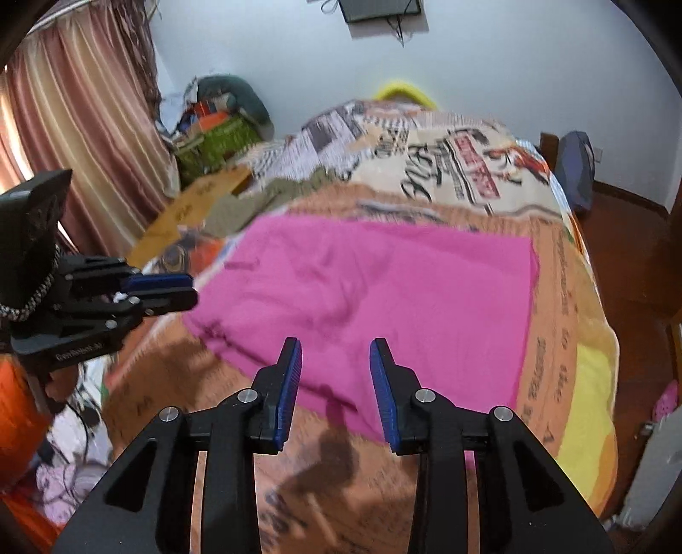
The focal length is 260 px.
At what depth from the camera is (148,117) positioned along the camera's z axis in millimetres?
1227

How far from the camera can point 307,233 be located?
0.313 metres

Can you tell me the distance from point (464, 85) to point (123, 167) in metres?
2.056

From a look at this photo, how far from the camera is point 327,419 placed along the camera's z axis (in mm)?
156

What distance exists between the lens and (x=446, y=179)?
394mm

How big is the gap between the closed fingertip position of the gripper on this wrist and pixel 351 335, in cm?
8.3

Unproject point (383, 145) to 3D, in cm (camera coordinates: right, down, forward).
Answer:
(12.0, -32.5, 56.1)

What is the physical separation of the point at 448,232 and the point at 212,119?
5.292ft

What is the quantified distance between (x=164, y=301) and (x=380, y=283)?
0.191 metres

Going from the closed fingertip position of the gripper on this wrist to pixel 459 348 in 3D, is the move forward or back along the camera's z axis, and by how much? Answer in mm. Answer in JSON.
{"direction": "forward", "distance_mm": 66}

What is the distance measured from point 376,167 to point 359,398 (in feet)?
1.271

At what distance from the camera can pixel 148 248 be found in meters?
0.682

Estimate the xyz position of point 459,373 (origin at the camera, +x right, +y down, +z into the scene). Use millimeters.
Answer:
(99, 72, 181)

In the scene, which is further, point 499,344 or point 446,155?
point 446,155

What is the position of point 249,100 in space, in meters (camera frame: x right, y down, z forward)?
(-0.535, -1.152, 1.314)

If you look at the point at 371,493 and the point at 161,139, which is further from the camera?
the point at 161,139

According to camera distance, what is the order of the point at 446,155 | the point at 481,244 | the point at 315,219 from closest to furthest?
the point at 481,244
the point at 315,219
the point at 446,155

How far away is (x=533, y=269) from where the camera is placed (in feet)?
0.778

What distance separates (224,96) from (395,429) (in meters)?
1.823

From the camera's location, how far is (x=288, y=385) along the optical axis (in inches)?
3.37

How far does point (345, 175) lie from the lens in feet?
1.400

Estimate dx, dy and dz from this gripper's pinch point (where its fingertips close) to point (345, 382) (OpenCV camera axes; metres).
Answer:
(0.007, 0.034, 0.047)

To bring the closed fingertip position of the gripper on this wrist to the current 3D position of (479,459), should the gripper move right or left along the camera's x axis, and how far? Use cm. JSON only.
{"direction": "right", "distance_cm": 4.4}

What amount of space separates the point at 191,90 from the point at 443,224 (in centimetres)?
187.8

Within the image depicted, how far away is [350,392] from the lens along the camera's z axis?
169 mm

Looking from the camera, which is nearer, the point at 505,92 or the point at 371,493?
the point at 371,493

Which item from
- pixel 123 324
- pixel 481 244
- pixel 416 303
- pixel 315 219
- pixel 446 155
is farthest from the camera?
pixel 446 155
